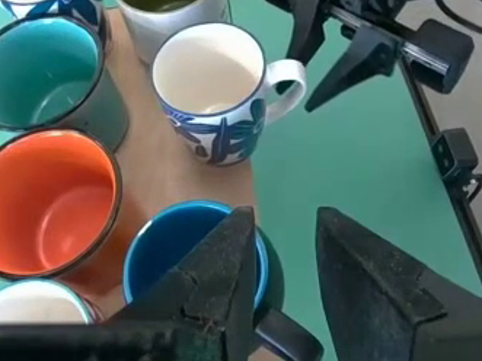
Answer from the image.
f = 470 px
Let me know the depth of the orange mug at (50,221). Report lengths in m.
Roughly 0.396 m
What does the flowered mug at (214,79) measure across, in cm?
Roughly 9.5 cm
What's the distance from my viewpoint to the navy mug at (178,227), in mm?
Roughly 310 mm
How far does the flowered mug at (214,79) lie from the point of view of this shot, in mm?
Roughly 348 mm
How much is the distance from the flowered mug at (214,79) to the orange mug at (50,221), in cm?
Roughly 18.8 cm
